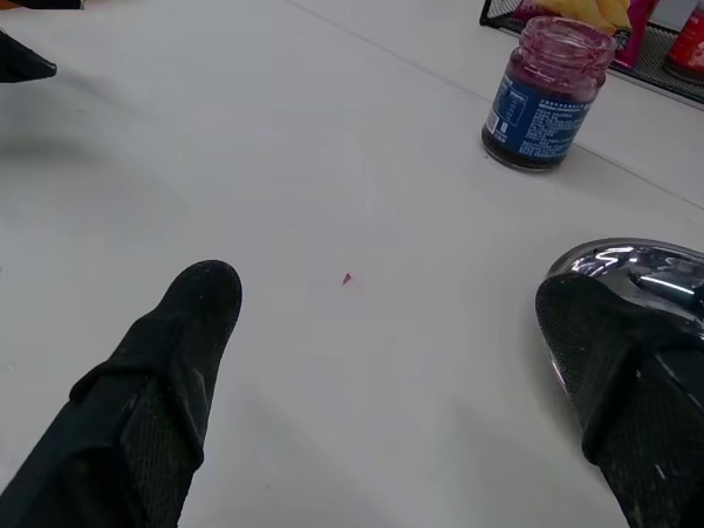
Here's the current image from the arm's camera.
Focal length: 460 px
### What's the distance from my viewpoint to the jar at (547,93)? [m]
0.262

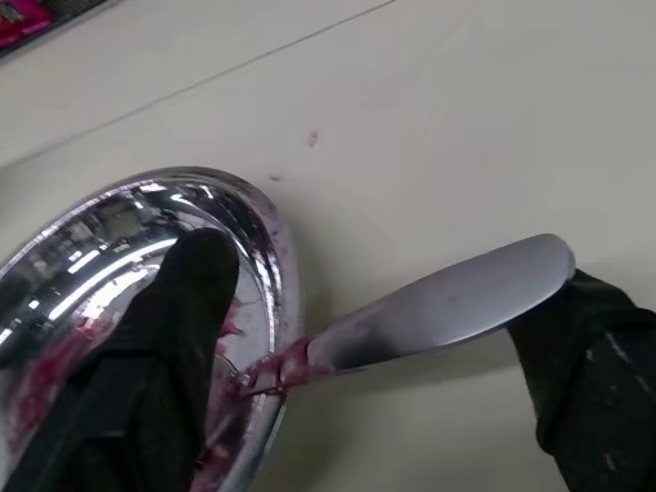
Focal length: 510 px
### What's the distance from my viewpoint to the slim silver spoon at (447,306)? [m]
0.079

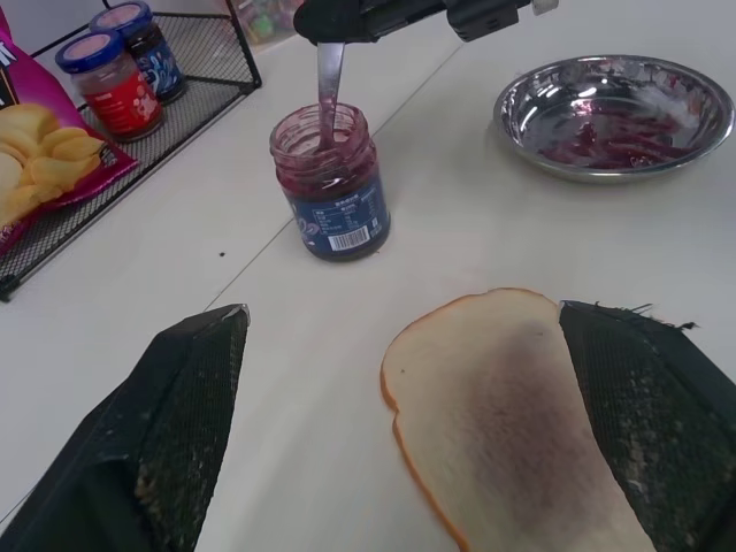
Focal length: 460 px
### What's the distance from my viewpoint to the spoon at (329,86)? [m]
0.234

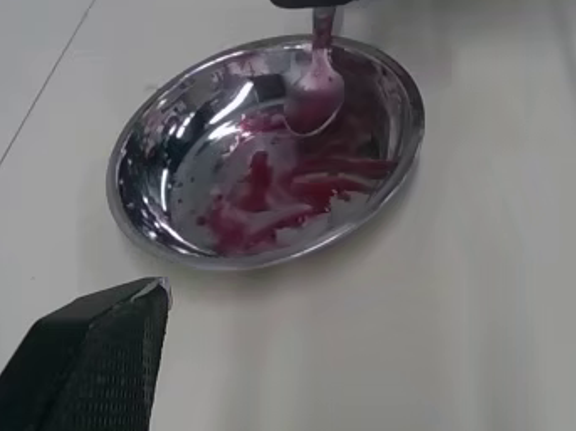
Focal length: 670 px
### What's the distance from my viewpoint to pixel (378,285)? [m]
0.250

